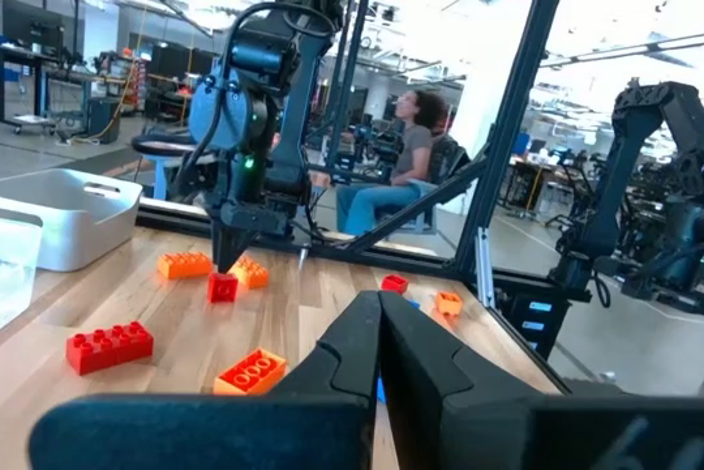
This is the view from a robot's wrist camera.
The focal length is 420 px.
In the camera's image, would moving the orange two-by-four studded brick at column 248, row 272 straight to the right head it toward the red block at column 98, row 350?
no
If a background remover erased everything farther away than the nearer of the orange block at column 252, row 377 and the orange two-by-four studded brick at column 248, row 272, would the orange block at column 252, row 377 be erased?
no
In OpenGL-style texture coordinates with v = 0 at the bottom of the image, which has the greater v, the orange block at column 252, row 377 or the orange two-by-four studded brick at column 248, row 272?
the orange two-by-four studded brick
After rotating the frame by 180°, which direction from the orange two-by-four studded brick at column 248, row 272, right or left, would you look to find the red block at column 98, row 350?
right
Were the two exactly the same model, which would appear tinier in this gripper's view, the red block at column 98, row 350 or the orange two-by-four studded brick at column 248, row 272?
the orange two-by-four studded brick
